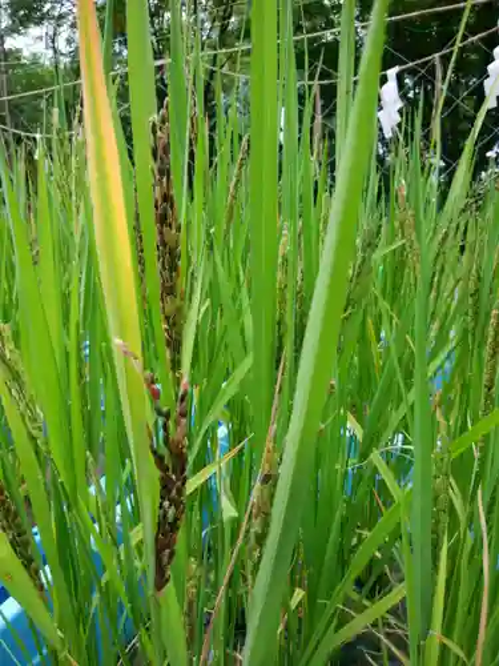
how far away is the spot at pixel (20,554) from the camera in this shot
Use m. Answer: 1.50 m.
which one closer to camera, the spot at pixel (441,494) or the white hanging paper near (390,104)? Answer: The spot at pixel (441,494).
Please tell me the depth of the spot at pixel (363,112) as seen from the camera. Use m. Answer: 1.34 m.
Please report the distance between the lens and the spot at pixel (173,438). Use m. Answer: 1.34 m.
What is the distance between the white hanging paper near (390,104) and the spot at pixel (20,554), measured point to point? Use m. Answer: 1.92 m.
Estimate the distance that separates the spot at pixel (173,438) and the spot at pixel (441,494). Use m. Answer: 0.48 m.
